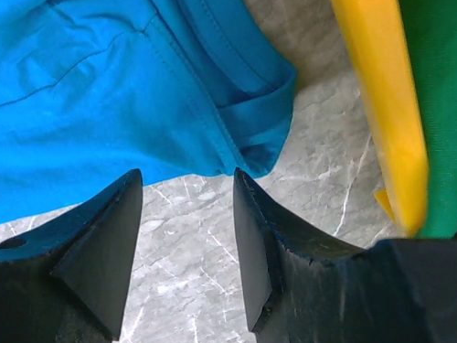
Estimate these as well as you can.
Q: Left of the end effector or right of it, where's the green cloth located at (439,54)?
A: right
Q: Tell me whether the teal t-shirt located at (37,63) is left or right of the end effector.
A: left
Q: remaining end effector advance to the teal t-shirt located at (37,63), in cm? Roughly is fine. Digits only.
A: 4
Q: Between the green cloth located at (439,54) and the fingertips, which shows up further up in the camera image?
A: the green cloth located at (439,54)
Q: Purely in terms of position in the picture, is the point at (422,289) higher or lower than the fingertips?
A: lower
